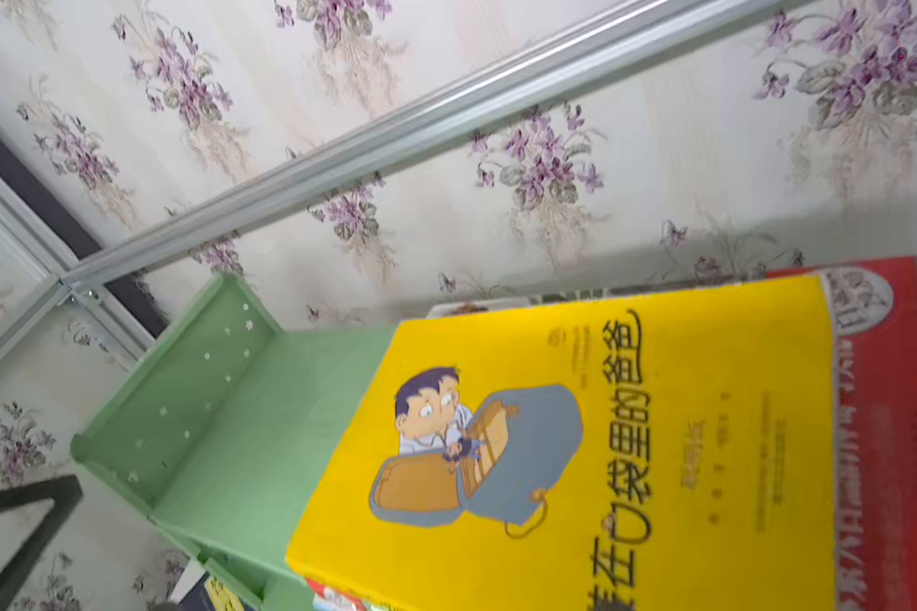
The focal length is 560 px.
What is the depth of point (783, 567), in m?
0.163
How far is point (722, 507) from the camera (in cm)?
18.3
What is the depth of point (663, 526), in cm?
18.9
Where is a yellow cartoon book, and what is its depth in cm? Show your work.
Pixel: (576, 454)
Endpoints: (299, 524), (833, 524)
Size in the image = 833 - 299 = 534 px
Physical size ≈ 21.1 cm
Distance = focal length · physical size / size in the image = 560 · 21.1 / 534 = 22.1 cm
